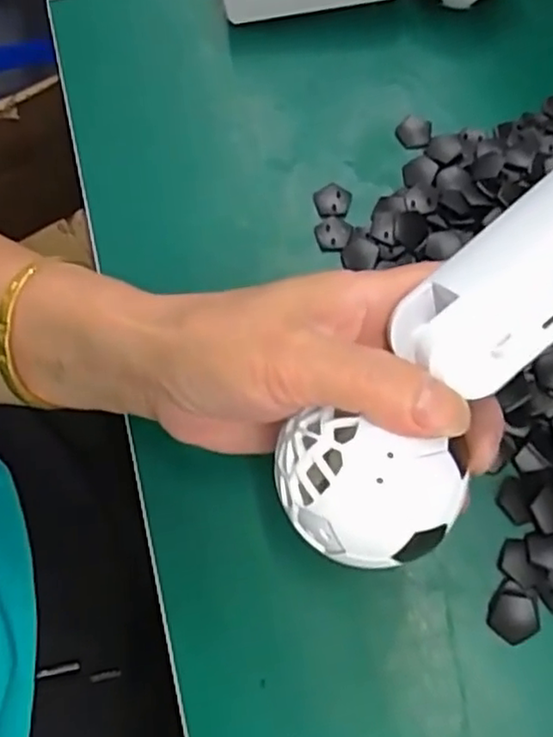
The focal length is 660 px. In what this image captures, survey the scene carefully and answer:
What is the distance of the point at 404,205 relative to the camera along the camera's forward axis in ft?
1.066

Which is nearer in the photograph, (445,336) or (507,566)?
(445,336)

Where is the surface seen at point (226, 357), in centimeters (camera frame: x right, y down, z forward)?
(-1.5, -0.4, 20.6)

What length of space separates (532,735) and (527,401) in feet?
0.411

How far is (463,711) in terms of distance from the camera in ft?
0.874

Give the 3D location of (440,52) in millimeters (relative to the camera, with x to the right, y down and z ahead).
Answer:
(96, -185, 363)

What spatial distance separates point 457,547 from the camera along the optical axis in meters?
0.283

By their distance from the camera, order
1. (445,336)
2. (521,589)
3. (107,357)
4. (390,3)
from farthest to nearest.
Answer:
1. (390,3)
2. (521,589)
3. (107,357)
4. (445,336)

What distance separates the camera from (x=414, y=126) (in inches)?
13.53

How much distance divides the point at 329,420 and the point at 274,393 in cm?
1.9

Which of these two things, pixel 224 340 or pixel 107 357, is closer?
pixel 224 340

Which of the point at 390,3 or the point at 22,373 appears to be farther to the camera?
the point at 390,3

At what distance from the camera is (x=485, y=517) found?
284 millimetres

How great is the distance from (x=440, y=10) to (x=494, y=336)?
263 mm

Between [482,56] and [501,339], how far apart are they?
0.242m

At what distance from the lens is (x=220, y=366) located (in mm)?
207

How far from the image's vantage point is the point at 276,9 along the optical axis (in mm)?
361

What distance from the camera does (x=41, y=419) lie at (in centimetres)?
42.7

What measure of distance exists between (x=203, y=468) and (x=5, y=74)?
121.0 centimetres

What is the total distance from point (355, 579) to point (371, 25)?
0.302 m

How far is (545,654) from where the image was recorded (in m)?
0.270

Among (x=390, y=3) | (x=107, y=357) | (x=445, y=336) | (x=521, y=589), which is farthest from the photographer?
(x=390, y=3)

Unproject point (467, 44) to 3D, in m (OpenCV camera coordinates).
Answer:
(0.112, -0.190, 0.363)
